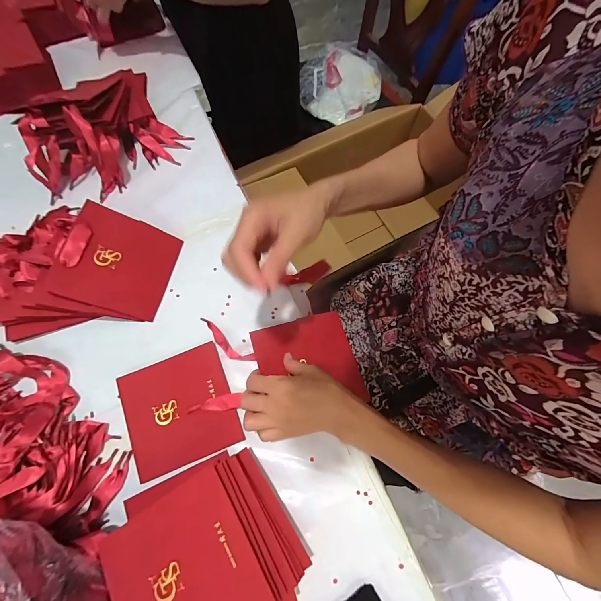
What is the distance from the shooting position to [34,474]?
1.185 ft

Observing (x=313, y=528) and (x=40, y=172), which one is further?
(x=40, y=172)

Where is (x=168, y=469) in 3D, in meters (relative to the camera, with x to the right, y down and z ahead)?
(-0.170, 0.218, 0.395)

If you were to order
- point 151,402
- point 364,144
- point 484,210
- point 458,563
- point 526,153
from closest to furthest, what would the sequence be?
1. point 526,153
2. point 484,210
3. point 151,402
4. point 364,144
5. point 458,563

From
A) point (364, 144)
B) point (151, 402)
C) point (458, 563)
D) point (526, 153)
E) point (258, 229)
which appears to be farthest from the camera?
point (458, 563)

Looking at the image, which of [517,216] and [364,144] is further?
[364,144]

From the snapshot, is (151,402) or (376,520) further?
(151,402)

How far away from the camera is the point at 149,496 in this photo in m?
0.385

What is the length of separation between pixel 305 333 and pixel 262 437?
151mm

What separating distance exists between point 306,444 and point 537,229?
344 mm

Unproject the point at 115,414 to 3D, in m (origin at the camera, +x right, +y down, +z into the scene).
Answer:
(-0.254, 0.156, 0.420)

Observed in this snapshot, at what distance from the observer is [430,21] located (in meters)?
0.943

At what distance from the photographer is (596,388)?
0.594ft

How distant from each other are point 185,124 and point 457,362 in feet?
1.955

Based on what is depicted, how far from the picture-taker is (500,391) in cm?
25.5

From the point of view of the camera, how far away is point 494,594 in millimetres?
1000

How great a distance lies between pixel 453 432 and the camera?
16.08 inches

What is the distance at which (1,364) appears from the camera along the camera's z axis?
409 mm

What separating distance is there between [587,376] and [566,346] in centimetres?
2.0

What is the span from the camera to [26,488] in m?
0.357

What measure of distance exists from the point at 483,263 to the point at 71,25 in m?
0.953

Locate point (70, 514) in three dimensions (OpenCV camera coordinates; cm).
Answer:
(-27.9, 25.9, 37.1)

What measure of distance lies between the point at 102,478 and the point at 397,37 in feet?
4.608
